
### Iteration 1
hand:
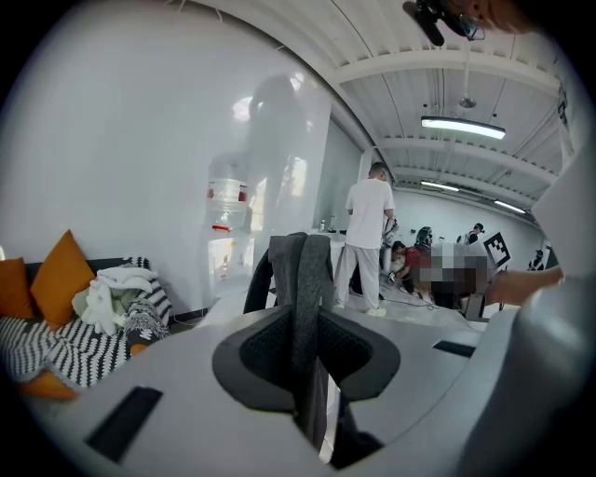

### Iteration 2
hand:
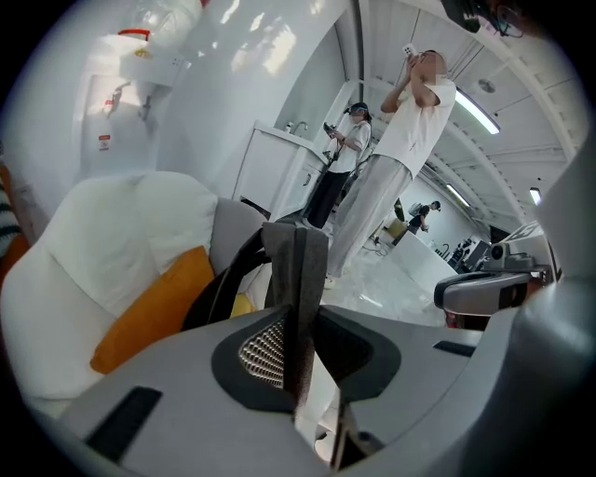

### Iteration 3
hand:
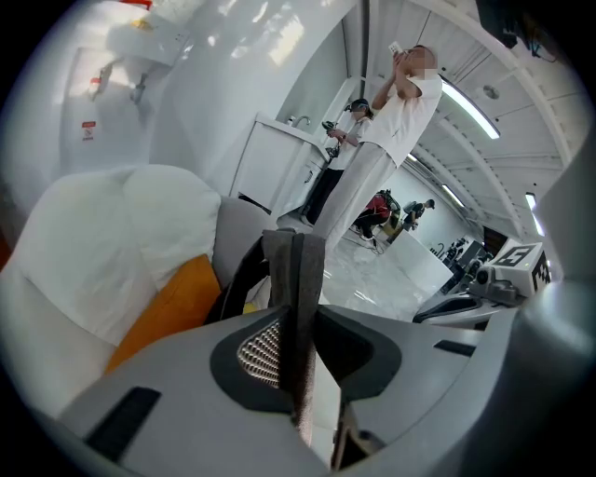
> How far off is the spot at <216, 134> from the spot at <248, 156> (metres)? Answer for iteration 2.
0.3 m.
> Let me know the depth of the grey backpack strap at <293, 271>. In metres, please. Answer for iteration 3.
0.1 m.
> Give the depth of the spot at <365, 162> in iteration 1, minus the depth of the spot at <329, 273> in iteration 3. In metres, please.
1.7 m.
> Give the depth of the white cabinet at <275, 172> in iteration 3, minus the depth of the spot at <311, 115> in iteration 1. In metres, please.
-0.3 m.
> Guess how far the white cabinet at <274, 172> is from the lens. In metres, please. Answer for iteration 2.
1.0 m.
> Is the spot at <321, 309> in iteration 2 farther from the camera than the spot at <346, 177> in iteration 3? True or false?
False.
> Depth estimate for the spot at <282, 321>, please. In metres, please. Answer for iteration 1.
0.1 m.
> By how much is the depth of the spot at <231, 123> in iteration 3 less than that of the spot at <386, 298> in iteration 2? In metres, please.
0.5 m.
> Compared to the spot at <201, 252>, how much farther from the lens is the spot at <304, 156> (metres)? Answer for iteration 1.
0.5 m.
